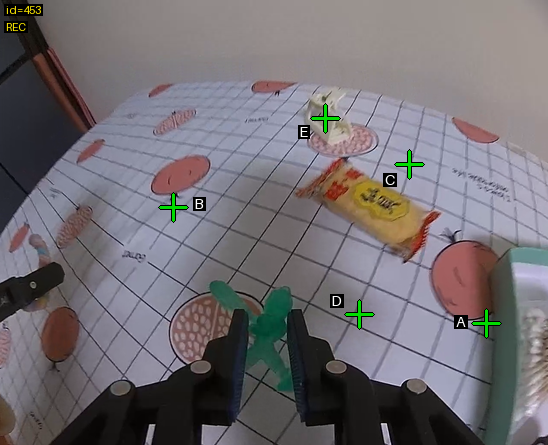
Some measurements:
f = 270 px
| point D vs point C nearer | point D |
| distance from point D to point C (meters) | 0.153 |
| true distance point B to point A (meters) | 0.285 |
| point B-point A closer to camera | point A |
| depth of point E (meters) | 0.248 |
